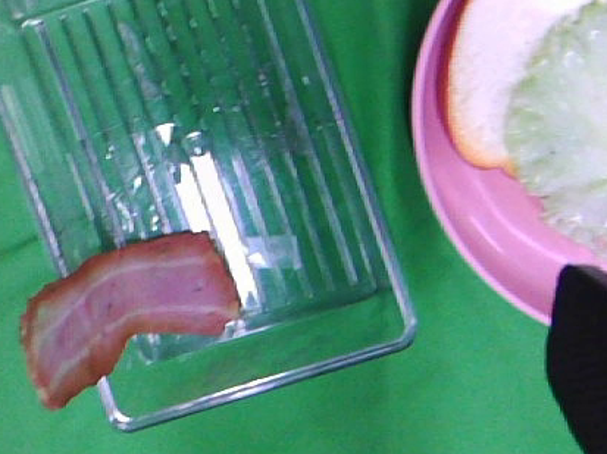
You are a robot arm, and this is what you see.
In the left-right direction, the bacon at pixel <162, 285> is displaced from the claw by 4.2cm left.
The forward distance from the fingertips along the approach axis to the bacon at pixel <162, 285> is 19.0cm.
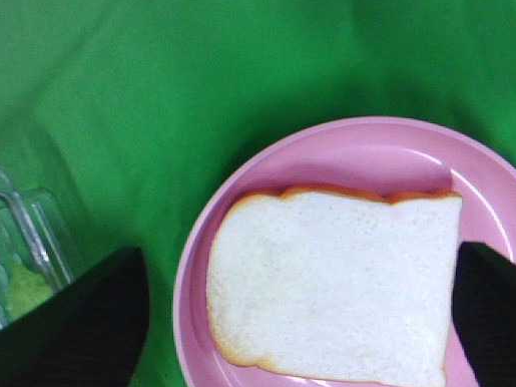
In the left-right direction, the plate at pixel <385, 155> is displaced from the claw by 4.9cm right.
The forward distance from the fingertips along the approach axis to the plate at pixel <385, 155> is 14.8cm.
